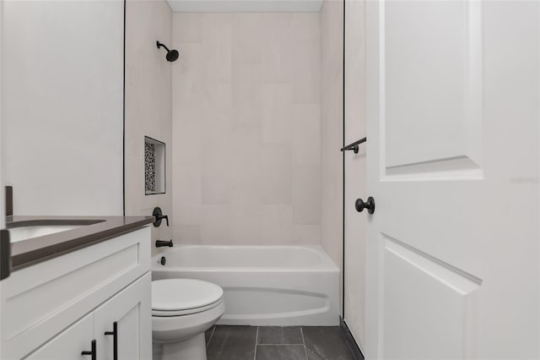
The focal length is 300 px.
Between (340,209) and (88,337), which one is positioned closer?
(88,337)

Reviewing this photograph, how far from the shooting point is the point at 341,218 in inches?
83.0

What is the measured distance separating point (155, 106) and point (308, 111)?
4.43 feet

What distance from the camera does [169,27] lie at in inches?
108

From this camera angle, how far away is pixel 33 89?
117 centimetres

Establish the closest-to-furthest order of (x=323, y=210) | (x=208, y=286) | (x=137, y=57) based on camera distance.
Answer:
(x=208, y=286) < (x=137, y=57) < (x=323, y=210)

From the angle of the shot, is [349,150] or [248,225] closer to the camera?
[349,150]

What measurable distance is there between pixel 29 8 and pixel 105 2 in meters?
0.63

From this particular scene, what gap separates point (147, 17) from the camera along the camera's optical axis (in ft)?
7.42

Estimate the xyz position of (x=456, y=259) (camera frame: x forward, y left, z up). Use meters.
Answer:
(0.53, -0.33, -0.14)

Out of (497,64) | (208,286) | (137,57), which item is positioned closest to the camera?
(497,64)

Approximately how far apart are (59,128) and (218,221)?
1712 millimetres

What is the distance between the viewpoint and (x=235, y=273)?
6.93 feet

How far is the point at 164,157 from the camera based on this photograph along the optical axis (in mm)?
2676

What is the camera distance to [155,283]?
5.68ft

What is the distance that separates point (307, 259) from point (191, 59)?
2124 millimetres

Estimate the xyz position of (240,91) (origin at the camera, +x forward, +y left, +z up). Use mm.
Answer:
(2863, 275, 833)

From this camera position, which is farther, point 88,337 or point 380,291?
point 380,291

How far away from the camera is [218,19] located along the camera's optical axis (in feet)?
9.28

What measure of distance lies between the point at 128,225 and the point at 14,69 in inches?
30.2

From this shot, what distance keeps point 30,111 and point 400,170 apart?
1327 millimetres

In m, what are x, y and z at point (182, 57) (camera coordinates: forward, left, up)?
(2.84, 0.82, 1.14)

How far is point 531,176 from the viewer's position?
1.27 feet
